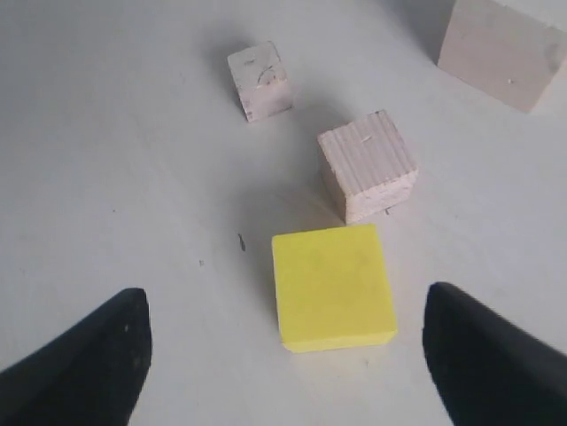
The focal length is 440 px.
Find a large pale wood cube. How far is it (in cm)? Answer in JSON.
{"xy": [368, 168], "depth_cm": 27.7}
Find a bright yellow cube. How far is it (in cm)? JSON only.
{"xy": [333, 295], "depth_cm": 23.3}
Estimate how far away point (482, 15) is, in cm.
29.4
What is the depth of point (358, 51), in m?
0.38
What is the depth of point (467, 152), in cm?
32.6
